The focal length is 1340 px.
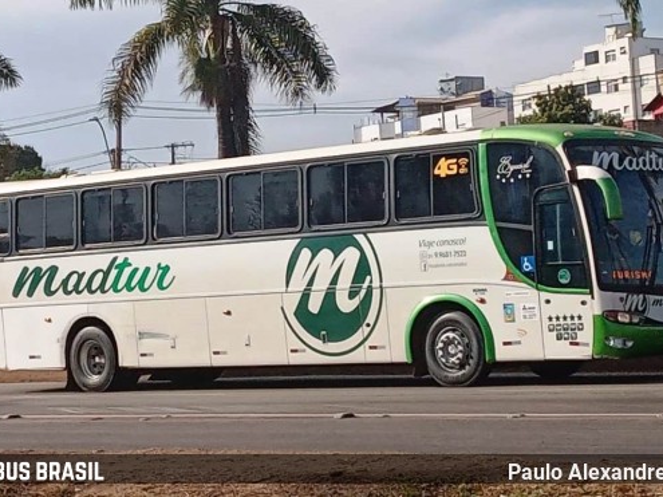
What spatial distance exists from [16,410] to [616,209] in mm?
8282

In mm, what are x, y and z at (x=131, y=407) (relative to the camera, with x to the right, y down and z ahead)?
(-2623, 2095, 17668)

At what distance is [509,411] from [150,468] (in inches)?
191

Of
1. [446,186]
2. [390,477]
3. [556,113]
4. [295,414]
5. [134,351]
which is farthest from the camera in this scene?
[556,113]

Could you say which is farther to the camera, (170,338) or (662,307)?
(170,338)

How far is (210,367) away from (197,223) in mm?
2274

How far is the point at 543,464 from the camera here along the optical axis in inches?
380

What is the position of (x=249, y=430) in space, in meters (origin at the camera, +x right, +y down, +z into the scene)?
(-0.84, 1.87, 13.80)

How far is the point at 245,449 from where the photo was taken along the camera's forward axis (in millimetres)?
11999

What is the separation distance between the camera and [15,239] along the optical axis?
2266 centimetres

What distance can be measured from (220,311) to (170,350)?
114 centimetres

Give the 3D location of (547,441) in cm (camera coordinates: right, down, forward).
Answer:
(183, 164, 1144)

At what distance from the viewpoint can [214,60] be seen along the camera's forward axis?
2806 centimetres

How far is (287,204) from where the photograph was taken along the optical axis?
1970 centimetres

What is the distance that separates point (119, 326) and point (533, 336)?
7.36 m

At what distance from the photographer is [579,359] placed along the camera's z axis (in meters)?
17.2

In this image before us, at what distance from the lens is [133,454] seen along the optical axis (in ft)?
38.0

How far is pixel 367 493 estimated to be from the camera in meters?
8.75

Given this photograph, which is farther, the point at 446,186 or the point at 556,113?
the point at 556,113

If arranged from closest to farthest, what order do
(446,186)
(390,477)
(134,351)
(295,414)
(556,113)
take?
1. (390,477)
2. (295,414)
3. (446,186)
4. (134,351)
5. (556,113)

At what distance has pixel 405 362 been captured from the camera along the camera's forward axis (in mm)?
18689

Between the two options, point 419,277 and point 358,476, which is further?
point 419,277

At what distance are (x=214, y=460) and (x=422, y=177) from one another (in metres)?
8.34
